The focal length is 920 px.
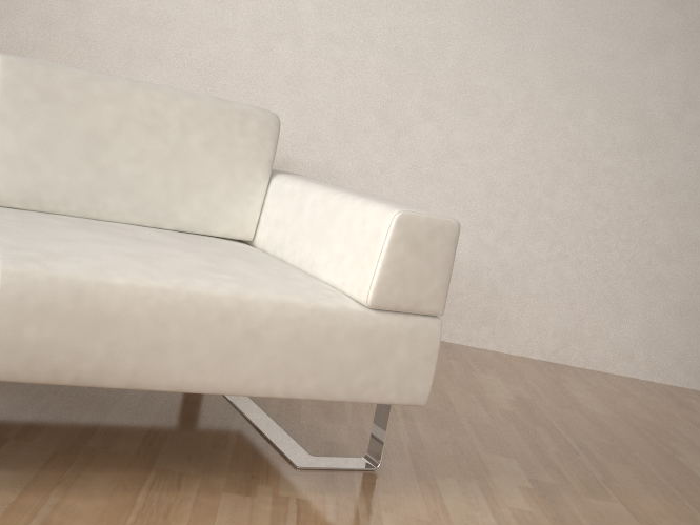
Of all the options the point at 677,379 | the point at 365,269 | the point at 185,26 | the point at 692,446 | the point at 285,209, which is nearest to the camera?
the point at 365,269

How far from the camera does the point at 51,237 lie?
1754 millimetres

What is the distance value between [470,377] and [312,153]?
1.07 m

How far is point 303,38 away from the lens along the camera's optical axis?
3.56m

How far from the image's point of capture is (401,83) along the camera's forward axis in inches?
141

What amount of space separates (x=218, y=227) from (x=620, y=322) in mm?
2047

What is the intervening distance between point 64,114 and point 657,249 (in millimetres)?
2500

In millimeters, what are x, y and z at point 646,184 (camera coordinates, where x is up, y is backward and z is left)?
(312, -3687, -1183)

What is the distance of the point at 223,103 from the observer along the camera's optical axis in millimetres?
2332

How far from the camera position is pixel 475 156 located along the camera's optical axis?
364cm

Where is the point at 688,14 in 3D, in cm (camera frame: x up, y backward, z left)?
(99, -361, -136)

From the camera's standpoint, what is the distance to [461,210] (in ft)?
12.0

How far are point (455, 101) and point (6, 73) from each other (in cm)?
198

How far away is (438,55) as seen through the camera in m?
3.58

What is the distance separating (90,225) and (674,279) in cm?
254

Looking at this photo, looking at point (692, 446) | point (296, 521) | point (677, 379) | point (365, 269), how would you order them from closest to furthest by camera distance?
point (296, 521), point (365, 269), point (692, 446), point (677, 379)

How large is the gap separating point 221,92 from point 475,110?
1007mm

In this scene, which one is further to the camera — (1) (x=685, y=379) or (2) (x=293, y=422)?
(1) (x=685, y=379)

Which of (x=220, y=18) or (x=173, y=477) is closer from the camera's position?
(x=173, y=477)

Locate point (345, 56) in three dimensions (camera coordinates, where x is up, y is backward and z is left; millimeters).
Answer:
(812, -3571, 16)

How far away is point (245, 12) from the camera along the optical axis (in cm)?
353

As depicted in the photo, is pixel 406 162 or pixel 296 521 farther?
pixel 406 162

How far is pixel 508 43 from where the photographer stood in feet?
11.8
